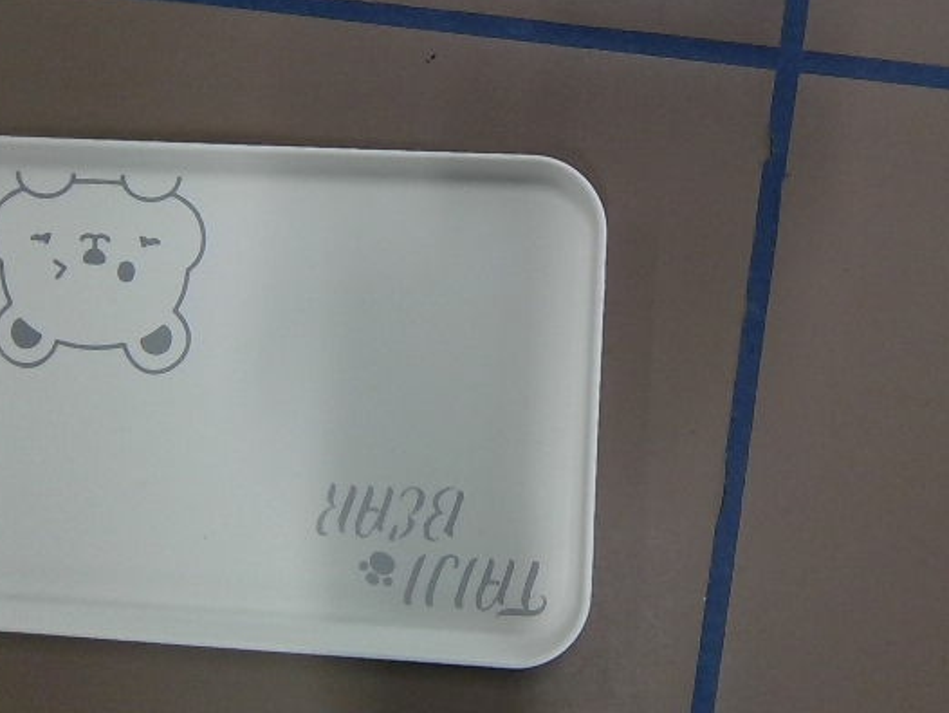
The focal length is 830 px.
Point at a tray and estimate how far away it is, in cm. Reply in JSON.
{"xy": [287, 379], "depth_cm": 38.0}
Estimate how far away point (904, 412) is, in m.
0.368
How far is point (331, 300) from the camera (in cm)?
37.9
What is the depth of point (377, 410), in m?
0.378
